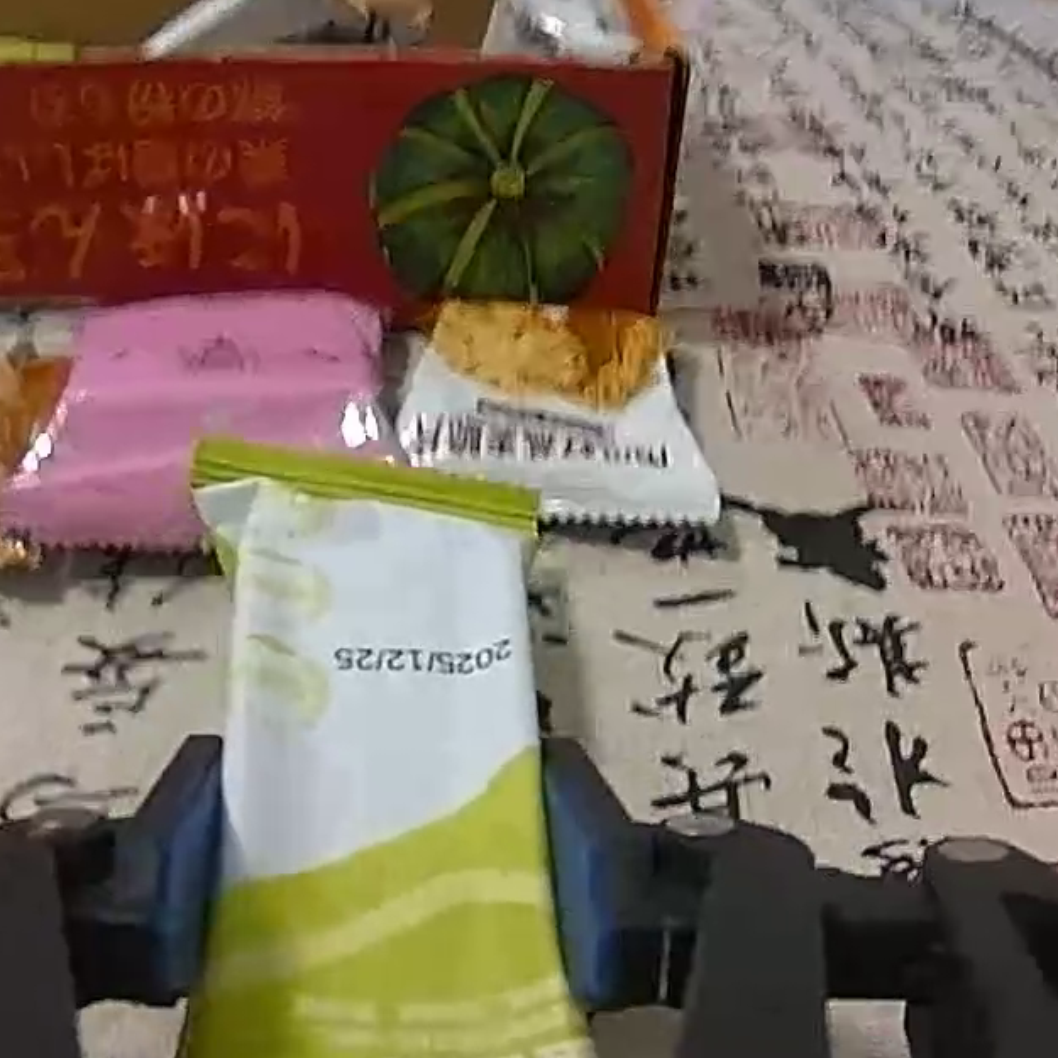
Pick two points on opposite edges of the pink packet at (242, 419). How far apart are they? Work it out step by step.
Real size ≈ 6.3 cm
Endpoints: (37, 435), (379, 409)
Apparent size = √((379 − 37)² + (435 − 409)²) = 343 px
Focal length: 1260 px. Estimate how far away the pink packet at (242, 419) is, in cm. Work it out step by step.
Distance from the camera = focal length × real size / apparent size = 1260 × 6.3 / 343 = 23.1 cm
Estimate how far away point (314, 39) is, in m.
0.305
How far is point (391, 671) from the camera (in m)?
0.148
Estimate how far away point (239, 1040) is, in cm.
10.5
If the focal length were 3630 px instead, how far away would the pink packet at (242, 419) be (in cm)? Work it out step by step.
Distance from the camera = focal length × real size / apparent size = 3630 × 6.3 / 343 = 66.7 cm
